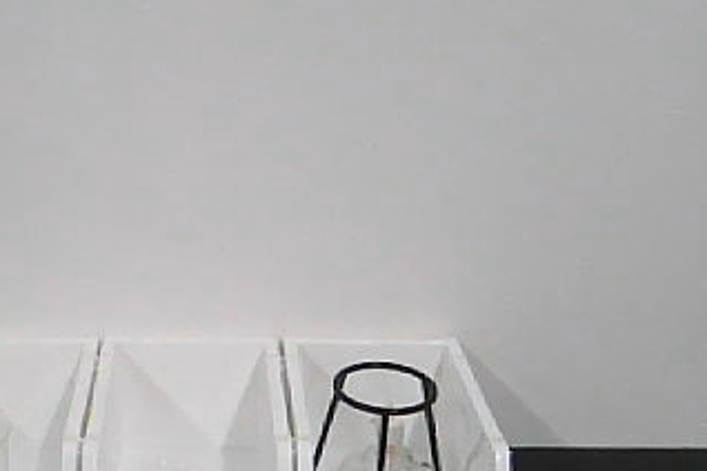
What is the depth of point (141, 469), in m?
0.976
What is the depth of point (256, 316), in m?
0.962
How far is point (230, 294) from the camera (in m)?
0.954
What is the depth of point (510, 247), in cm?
93.1
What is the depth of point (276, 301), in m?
0.955
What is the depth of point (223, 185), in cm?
91.4
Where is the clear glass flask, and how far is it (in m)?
(407, 465), 0.881 m
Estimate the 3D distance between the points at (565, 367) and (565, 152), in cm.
19.8
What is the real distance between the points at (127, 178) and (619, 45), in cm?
40.8
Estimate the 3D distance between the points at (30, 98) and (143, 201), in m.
0.124
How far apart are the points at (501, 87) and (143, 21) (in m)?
0.291
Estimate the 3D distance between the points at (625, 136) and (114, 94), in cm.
42.1
